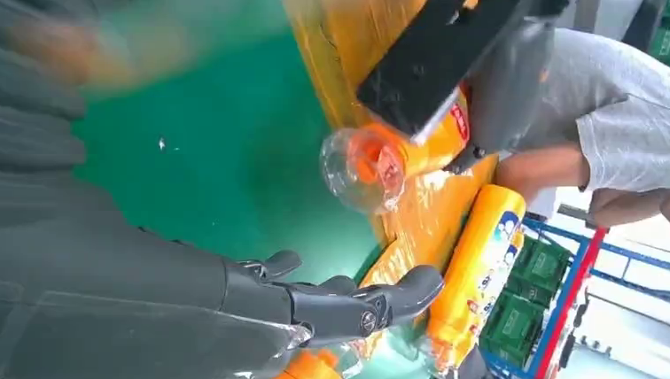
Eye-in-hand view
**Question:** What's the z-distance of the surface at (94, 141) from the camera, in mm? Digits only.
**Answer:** 186

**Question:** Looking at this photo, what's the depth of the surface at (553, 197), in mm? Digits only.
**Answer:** 1555

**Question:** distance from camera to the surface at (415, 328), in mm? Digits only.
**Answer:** 631

